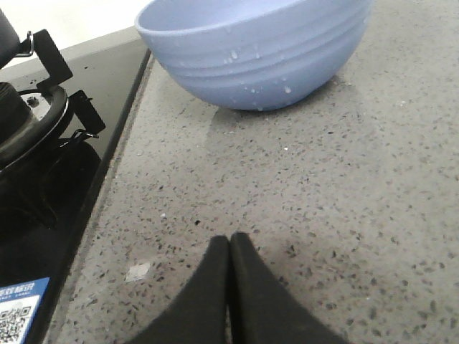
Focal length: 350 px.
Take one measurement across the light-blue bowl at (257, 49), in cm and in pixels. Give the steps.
True span ≈ 11.2 cm
Edge pixels: (153, 55), (350, 55)
Span in the image = 350 - 153 = 197 px
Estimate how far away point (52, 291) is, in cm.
16.1
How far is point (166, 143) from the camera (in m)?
0.242
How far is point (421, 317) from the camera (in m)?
0.113
